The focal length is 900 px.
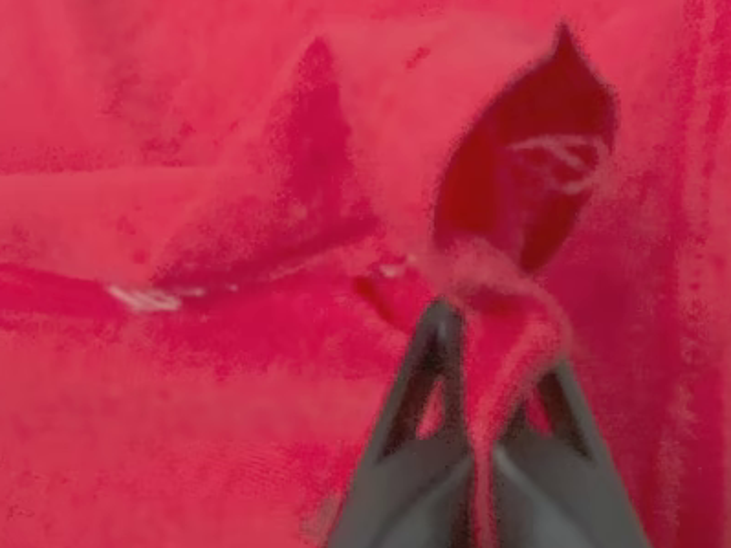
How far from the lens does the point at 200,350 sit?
0.487 feet

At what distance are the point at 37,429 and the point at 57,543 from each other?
0.76 inches

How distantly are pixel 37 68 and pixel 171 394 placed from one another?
81 millimetres

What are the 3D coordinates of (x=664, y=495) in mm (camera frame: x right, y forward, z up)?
(40, 118, -30)

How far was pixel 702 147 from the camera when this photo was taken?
133mm

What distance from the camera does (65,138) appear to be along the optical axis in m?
0.177

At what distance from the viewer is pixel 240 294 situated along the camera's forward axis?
0.147m

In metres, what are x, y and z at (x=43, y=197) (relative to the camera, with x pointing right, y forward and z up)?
(-0.054, 0.159, 0.013)

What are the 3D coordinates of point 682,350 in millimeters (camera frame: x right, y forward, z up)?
(45, 123, -11)

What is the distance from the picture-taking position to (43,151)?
0.584 feet

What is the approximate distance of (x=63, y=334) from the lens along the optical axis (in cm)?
15.9

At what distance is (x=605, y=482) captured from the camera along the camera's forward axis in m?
0.074

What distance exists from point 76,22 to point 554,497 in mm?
151

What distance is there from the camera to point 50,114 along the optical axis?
0.181m

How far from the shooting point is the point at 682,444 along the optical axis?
0.391 feet
